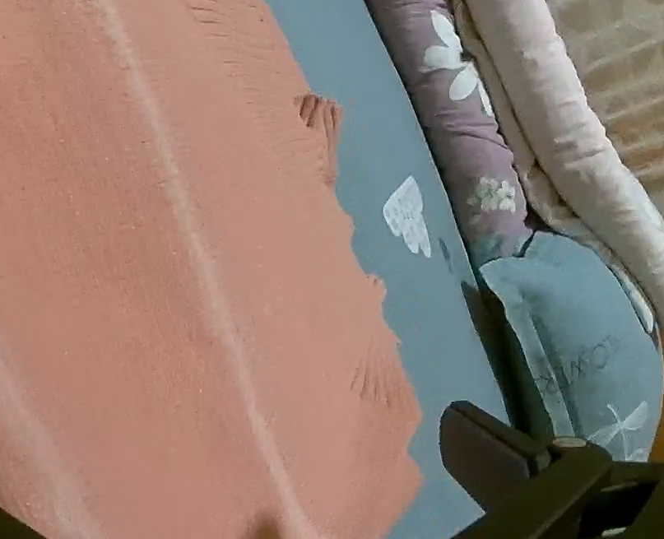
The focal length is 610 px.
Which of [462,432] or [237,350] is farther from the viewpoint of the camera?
[237,350]

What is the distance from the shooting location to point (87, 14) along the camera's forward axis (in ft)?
0.538

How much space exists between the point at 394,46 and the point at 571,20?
1.655 metres

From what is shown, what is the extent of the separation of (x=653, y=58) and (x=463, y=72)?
169.5 centimetres

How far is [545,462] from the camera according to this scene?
0.096 m

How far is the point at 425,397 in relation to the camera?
0.423 metres

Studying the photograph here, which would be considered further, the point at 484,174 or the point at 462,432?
the point at 484,174

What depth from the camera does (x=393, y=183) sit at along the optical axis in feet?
1.678

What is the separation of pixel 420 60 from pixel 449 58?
3.9 centimetres

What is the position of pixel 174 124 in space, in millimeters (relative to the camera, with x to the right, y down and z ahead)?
(-50, -47, 190)

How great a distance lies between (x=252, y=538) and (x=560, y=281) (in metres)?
0.599

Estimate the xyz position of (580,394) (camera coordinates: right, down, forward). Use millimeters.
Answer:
(293, 144, 666)

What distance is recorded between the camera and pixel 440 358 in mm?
489

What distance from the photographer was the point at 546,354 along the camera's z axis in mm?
661

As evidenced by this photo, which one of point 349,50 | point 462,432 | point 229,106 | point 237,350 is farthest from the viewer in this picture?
point 349,50

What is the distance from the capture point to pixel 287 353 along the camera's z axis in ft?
0.715

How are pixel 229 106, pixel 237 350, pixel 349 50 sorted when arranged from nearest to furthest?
1. pixel 237 350
2. pixel 229 106
3. pixel 349 50

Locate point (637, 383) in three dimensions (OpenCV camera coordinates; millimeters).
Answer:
(394, 144, 707)

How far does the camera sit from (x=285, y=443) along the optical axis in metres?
0.199

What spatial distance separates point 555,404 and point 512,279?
0.514 feet

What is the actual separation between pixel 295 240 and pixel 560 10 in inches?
85.66

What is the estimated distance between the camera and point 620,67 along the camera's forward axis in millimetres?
2018

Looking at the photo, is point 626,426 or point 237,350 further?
point 626,426
